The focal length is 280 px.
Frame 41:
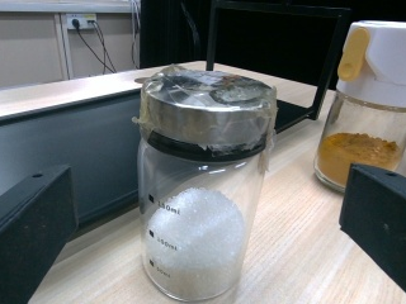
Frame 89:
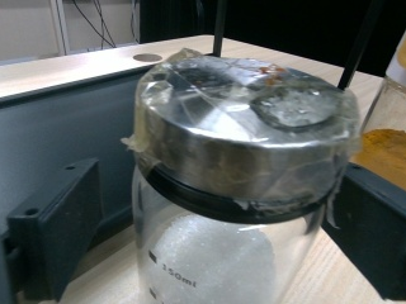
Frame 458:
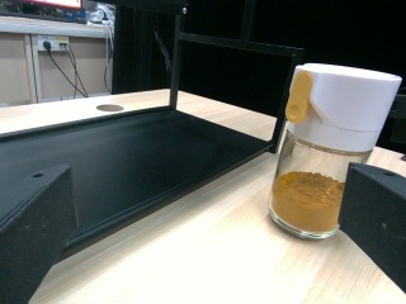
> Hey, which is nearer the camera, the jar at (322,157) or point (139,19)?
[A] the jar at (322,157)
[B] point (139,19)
A
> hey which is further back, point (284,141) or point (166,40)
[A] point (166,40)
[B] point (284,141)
A
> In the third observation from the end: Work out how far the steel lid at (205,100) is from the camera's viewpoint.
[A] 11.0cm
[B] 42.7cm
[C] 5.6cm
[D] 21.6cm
A
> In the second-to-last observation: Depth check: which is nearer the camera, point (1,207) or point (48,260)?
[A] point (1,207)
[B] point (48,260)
B
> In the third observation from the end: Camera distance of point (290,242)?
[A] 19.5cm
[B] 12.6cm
A
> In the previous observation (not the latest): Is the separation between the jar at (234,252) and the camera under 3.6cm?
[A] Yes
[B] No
B
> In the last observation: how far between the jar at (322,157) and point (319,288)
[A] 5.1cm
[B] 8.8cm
B
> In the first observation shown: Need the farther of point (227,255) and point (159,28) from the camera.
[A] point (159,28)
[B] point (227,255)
A
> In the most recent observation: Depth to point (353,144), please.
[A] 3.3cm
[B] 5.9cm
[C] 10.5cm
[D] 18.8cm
D
